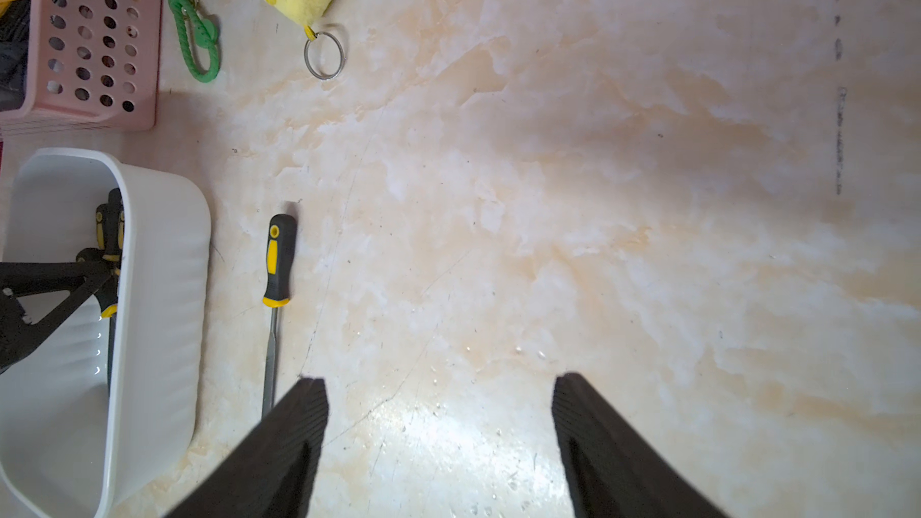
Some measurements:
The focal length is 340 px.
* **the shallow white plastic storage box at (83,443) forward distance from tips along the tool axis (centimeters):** 11
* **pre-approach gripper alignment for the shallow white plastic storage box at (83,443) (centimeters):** left 30, down 21
